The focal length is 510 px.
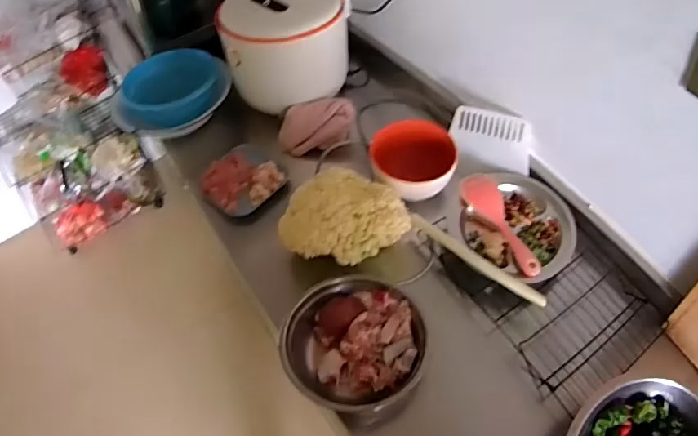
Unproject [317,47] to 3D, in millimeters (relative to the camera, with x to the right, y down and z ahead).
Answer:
(-55, -313, 885)

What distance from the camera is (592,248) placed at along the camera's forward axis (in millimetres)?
792

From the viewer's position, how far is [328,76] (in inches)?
37.27

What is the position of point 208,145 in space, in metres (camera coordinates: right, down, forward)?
(-0.299, -0.156, 1.044)

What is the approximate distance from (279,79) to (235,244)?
0.315 m

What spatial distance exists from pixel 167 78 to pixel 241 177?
30.5 centimetres

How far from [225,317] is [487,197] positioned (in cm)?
108.3

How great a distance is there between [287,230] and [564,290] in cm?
45.8

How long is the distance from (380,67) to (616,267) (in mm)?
671

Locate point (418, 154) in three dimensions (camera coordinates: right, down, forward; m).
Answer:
(0.119, -0.107, 0.847)

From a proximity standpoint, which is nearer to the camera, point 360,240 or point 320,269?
point 360,240

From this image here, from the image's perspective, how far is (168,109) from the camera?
0.958 m

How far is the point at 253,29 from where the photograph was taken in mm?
865

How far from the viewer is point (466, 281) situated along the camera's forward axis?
792 millimetres

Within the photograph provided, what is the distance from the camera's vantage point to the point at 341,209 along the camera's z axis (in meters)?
0.729

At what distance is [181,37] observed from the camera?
1.007 m

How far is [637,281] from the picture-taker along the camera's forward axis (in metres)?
0.741

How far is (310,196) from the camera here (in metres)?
0.766

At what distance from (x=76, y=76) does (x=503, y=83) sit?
117.4 cm
